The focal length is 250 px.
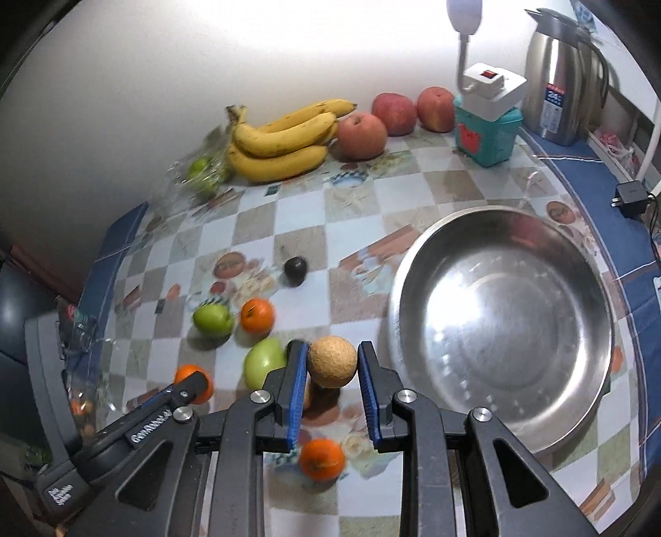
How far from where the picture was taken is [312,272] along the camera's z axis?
0.272 meters

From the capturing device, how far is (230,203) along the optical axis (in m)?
0.373

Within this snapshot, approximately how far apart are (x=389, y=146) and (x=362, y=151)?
59mm

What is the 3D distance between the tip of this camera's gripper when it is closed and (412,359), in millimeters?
90

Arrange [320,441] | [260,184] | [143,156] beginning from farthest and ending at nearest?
[143,156] → [260,184] → [320,441]

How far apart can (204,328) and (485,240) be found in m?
0.310

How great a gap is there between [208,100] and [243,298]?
39.6 cm

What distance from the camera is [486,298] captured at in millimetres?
208

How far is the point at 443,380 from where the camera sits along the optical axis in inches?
7.39

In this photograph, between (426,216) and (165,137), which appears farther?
(165,137)

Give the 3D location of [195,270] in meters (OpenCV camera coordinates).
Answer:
(-0.192, -0.019, 0.328)

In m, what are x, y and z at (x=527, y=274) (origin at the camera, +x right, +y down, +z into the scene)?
(0.204, -0.010, 0.202)

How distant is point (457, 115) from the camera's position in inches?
9.99

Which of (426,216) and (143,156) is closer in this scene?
(426,216)

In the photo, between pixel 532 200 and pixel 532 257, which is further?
pixel 532 200

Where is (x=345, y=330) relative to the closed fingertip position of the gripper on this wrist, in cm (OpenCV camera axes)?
(1.4, 0.6, 10.5)

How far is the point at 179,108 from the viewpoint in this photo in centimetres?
35.1

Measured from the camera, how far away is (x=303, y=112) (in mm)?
331

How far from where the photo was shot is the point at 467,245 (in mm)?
227

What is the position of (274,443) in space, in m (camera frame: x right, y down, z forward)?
(-0.016, 0.047, 0.063)

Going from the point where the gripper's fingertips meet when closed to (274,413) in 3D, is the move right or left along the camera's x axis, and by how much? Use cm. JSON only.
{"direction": "left", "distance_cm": 1.9}

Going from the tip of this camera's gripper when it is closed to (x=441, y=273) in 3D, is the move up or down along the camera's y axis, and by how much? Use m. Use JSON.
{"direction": "up", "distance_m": 0.047}

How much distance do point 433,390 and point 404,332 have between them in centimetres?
5.6

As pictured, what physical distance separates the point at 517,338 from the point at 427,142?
0.307 meters

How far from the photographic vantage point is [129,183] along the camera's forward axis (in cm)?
47.4

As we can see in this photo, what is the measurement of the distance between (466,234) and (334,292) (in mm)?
147

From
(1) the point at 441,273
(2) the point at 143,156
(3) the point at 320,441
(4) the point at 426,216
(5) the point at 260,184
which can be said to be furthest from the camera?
(2) the point at 143,156
